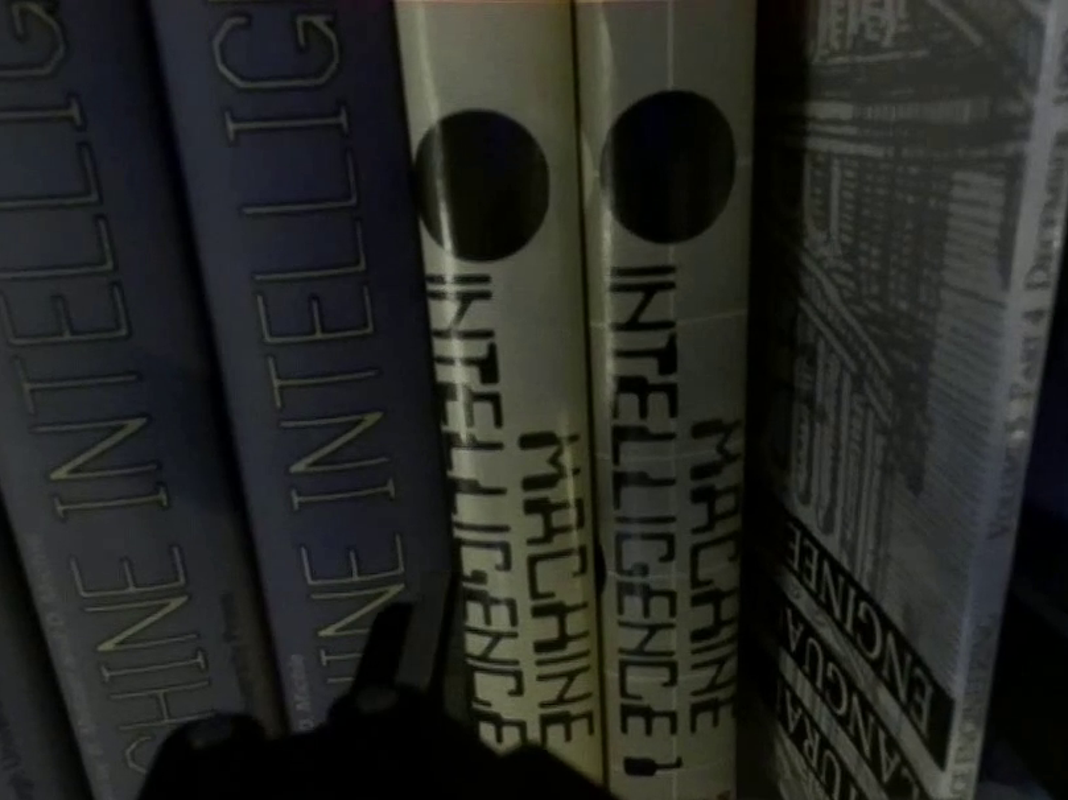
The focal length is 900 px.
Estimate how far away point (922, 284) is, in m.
0.129
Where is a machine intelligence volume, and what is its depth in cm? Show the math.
Location: (672, 345)
Endpoints: (593, 407), (743, 407)
Size in pixels = 743 - 593 = 150 px
Actual size ≈ 2.8 cm
Depth = focal length · actual size / size in pixels = 900 · 2.8 / 150 = 16.8 cm
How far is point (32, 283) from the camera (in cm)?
14.0
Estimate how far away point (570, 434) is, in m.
0.165
